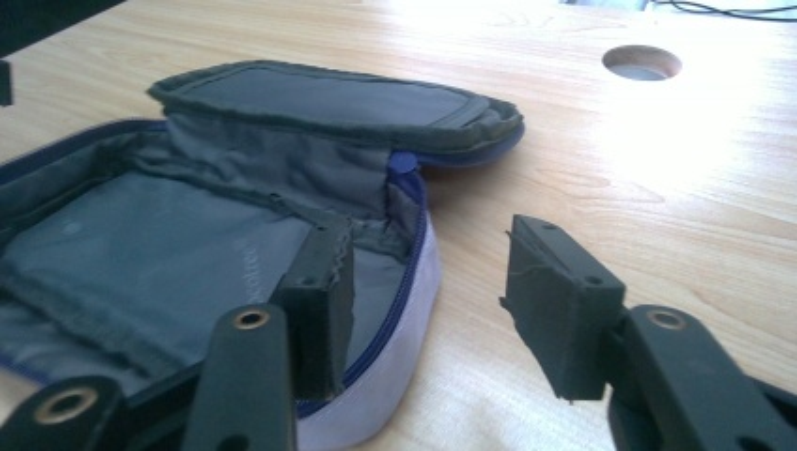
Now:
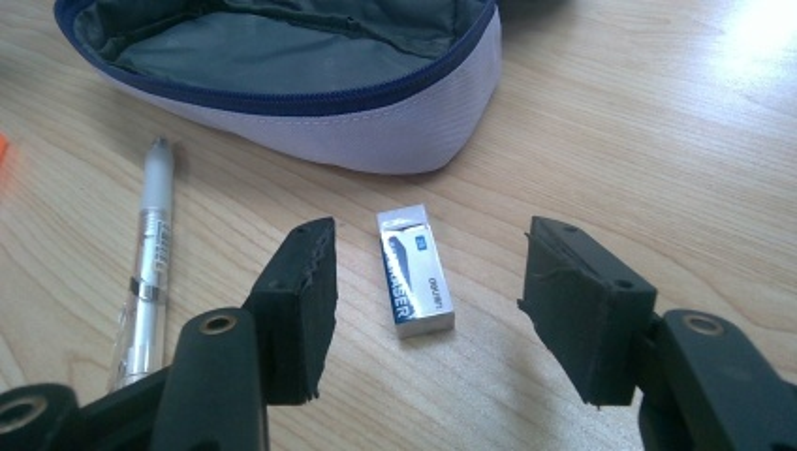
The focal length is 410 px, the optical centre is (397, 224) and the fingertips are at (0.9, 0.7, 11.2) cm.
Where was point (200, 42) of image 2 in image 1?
[103, 224]
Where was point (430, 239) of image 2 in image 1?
out of view
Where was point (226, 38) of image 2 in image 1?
[134, 217]
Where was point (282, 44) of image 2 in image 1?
[197, 227]
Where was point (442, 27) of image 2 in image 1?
[374, 209]
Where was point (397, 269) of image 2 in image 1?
out of view
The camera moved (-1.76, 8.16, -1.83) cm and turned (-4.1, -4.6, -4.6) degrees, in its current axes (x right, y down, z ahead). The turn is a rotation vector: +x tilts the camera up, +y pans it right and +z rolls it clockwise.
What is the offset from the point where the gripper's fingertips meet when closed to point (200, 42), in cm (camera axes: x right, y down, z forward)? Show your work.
Match in image 1: (103, 224)
Lens distortion: small
Without the rotation = (103, 224) rotated by (4.1, 4.6, 4.6) degrees = (151, 174)
Shift in y = 174 − 42 = 132 px
Pixels from centre = 174 − 224 = -50 px
Depth = (focal length × move down − pixels from centre × move ahead) ÷ shift = (410 × 8.16 − (-50) × (-1.83)) ÷ 132 = (3345.6 − 91.5) ÷ 132 = 3254.1 ÷ 132 = 24.7 cm
Right of the camera ≈ -12.0 cm
Down from the camera ≈ -11.1 cm
From the fingertips = (right, down, depth) − fingertips = (-12.0, -11.1, 24.7) − (0.9, 0.7, 11.2) = (-12.9, -11.8, 13.5) cm
If I closed now, would that point be between the fingertips? no
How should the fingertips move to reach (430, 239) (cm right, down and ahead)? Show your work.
Match in image 1: out of view, so can't triangulate
Depth ≈ 13.5 cm
Right of the camera = (x − centre x) × depth ÷ focal length = (430 − 397) × 13.5 ÷ 410 = 1.1 cm
Down from the camera = (y − centre y) × depth ÷ focal length = (239 − 224) × 13.5 ÷ 410 = 0.5 cm
From the fingertips = (right, down, depth) − fingertips = (1.1, 0.5, 13.5) − (0.9, 0.7, 11.2) = (0.2, -0.2, 2.3) cm
If I closed now, would that point be between the fingertips? no
